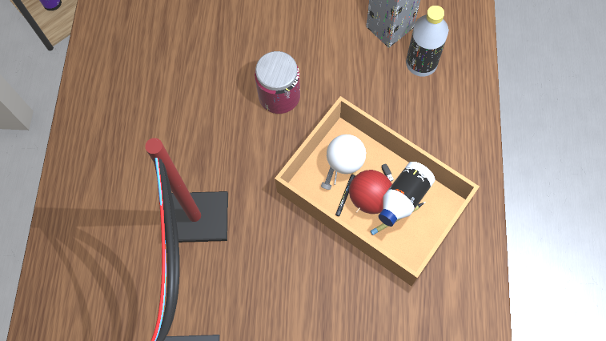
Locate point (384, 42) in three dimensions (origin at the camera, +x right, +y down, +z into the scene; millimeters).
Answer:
(165, -260, 1369)

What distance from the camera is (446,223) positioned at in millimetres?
1239

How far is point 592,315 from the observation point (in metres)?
2.041

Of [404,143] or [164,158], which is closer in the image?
[164,158]

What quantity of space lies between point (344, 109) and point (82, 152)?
19.91 inches

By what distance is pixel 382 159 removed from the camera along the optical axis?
4.218ft

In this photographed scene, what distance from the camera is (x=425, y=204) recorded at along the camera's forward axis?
1.253 m

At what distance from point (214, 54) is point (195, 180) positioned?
0.270 meters

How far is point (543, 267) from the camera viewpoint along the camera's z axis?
2.096 meters

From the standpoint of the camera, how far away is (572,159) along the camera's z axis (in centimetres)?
221.9

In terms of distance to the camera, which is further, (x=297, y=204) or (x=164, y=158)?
(x=297, y=204)

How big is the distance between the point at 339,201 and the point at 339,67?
0.926ft

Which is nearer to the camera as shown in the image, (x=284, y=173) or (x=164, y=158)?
(x=164, y=158)

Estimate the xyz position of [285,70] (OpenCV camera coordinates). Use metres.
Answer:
(-0.032, -0.181, 1.235)

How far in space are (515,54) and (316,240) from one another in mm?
1440

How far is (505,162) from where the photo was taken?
2.221 metres

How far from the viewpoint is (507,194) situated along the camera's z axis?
218.2 centimetres
